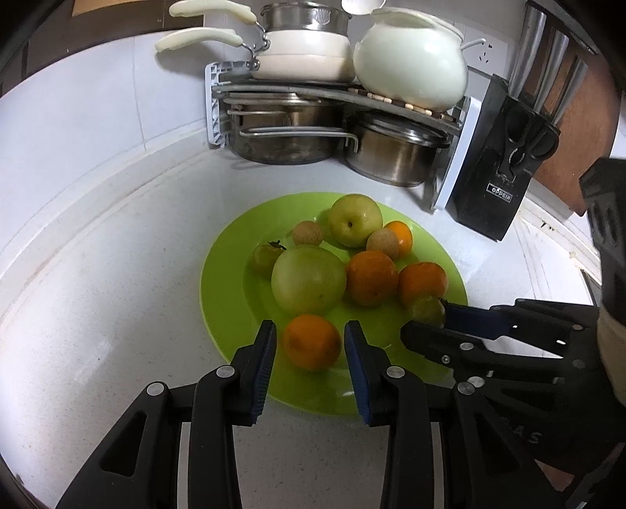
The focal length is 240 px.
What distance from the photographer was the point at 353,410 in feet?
0.376

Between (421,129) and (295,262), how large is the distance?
0.287m

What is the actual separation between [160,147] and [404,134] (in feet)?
1.200

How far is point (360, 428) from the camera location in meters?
0.123

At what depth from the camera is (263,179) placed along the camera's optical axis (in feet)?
1.028

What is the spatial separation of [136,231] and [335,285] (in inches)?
9.24

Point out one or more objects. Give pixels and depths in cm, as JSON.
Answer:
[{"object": "orange", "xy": [312, 342], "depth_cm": 11.6}, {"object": "black knife block", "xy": [496, 173], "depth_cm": 22.7}, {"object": "corner rack", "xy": [336, 90], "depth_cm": 25.1}, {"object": "green plate", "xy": [227, 274], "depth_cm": 17.6}]

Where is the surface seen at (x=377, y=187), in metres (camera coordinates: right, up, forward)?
(0.098, 0.114, 0.329)

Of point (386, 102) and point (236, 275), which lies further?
point (386, 102)

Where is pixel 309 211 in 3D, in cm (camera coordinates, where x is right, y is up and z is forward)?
(-0.1, 5.6, 24.5)

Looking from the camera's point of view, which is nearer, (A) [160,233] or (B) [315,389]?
(B) [315,389]

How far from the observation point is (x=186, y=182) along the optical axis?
11.80 inches

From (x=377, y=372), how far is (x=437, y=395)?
0.081ft

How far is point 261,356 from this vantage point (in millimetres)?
90

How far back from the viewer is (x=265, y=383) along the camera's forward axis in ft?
0.286

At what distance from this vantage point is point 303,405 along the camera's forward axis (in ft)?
0.376

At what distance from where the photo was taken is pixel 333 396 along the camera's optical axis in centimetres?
12.2

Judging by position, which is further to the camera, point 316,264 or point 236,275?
point 236,275
